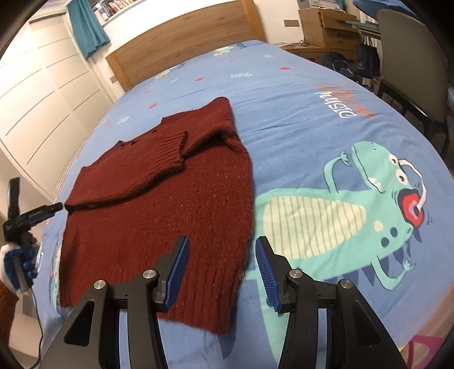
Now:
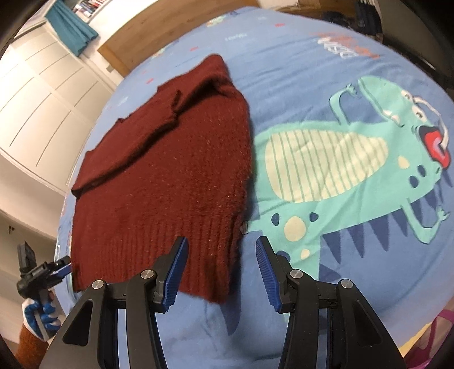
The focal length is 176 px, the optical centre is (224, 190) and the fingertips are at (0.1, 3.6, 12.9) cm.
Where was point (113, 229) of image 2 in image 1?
[111, 259]
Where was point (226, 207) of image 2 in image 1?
[230, 261]
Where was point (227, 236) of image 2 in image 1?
[229, 284]
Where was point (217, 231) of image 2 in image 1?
[221, 279]
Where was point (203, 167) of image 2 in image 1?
[209, 220]
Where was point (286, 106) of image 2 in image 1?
[285, 170]
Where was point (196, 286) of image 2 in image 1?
[199, 320]
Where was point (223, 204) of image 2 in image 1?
[228, 258]
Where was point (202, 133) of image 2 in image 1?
[209, 186]
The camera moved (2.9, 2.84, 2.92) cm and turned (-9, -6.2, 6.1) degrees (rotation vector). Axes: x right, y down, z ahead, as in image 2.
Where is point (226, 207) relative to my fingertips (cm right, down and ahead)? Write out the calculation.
Match in image 1: (230, 261)
Lens distortion: small
With the camera's turn undone = (230, 261) rotated by (9, 6.2, -6.1) degrees = (254, 229)
Parallax in x = 254 - 226 = 28 px
Pixels from centre = 254 - 224 = 30 px
Depth = (focal length * move right - pixels from centre * move ahead) / parallax = (176 * 2.9 - 30 * 2.92) / 28 = (510.4 - 87.6) / 28 = 422.8 / 28 = 15.1 cm
Right of the camera = (x - centre x) * depth / focal length = (226 - 224) * 15.1 / 176 = 0.2 cm
Down from the camera = (y - centre y) * depth / focal length = (207 - 190) * 15.1 / 176 = 1.5 cm
From the fingertips = (right, down, depth) - fingertips = (0.2, 1.5, 15.1) - (0.1, 3.6, 12.9) = (0.1, -2.1, 2.2) cm
If I closed now, would that point be between the fingertips? no
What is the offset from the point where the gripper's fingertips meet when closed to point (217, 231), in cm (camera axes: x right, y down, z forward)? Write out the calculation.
Match in image 1: (221, 279)
Lens distortion: small
With the camera's turn undone = (221, 279) rotated by (9, 6.2, -6.1) degrees = (247, 246)
Parallax in x = 247 - 217 = 30 px
Pixels from centre = 247 - 224 = 23 px
Depth = (focal length * move right - pixels from centre * move ahead) / parallax = (176 * 2.9 - 23 * 2.92) / 30 = (510.4 - 67.16) / 30 = 443.24 / 30 = 14.8 cm
Right of the camera = (x - centre x) * depth / focal length = (217 - 224) * 14.8 / 176 = -0.6 cm
Down from the camera = (y - centre y) * depth / focal length = (231 - 190) * 14.8 / 176 = 3.4 cm
From the fingertips = (right, down, depth) - fingertips = (-0.6, 3.4, 14.8) - (0.1, 3.6, 12.9) = (-0.7, -0.2, 1.9) cm
If I closed now, would that point be between the fingertips? no
